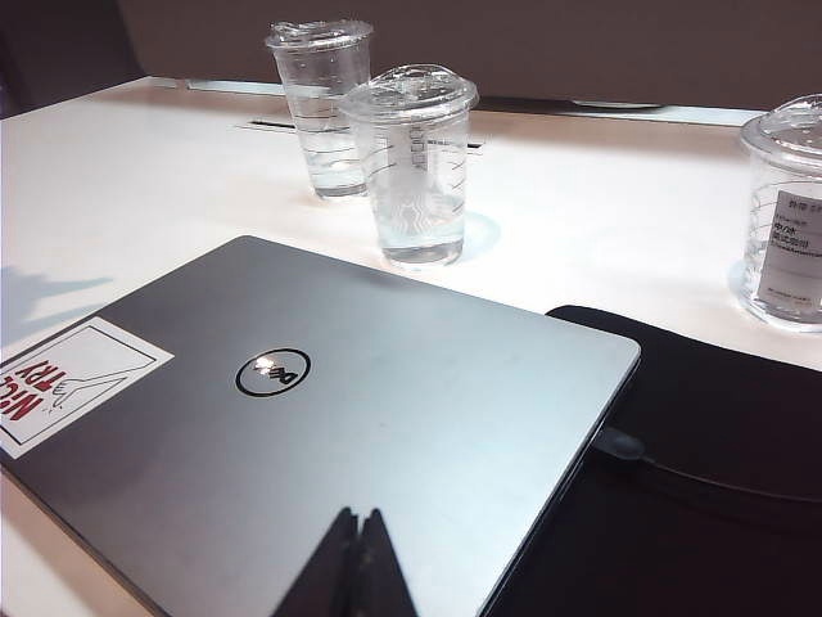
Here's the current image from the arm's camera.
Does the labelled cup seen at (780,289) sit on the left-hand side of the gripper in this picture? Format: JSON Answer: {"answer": false}
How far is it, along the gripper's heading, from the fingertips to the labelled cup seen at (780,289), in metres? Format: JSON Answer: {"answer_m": 0.228}
